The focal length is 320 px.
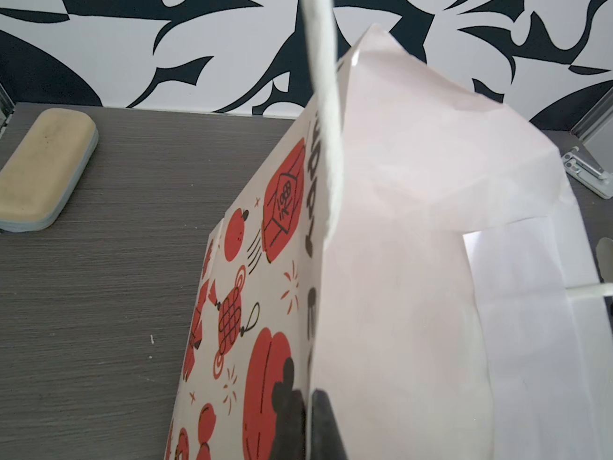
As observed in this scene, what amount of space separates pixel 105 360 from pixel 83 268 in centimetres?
11.3

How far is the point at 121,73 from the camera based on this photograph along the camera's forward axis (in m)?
0.52

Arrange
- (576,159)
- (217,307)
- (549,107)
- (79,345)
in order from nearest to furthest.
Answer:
(217,307) → (79,345) → (576,159) → (549,107)

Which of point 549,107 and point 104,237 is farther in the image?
point 549,107

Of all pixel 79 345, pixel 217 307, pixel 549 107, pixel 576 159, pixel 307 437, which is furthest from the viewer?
pixel 549 107

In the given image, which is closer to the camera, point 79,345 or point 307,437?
point 307,437

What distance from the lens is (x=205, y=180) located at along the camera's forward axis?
0.48 metres

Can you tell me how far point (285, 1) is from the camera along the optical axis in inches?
18.83

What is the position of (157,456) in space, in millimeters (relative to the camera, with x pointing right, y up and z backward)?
(-141, -199, -294)

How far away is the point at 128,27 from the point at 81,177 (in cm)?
22.4

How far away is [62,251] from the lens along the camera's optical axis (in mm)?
383

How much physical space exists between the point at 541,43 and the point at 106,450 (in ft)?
2.83

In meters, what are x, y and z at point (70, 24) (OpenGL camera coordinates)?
(-0.348, 0.282, -0.460)

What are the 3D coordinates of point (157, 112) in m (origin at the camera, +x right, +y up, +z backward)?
(-0.257, 0.190, -0.542)

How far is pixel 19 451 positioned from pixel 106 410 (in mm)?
70

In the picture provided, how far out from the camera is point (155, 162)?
1.581 ft

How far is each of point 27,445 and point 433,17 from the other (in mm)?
735

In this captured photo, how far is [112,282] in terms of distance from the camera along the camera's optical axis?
37.3cm

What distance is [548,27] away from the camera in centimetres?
56.8

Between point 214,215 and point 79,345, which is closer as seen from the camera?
point 79,345

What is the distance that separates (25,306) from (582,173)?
920mm

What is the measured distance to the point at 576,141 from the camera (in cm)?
71.7

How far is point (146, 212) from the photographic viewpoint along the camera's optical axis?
43.2 cm
